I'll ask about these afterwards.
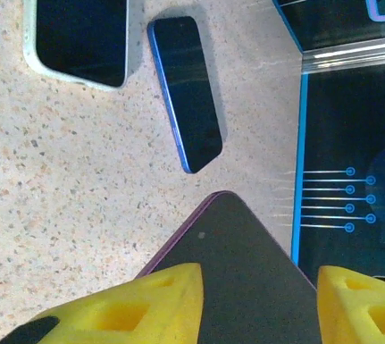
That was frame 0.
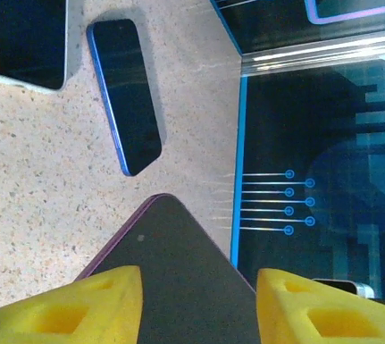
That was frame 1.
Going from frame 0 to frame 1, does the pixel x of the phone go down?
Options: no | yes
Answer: yes
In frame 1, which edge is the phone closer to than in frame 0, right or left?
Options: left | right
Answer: left
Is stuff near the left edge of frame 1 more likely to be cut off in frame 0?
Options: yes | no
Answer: no
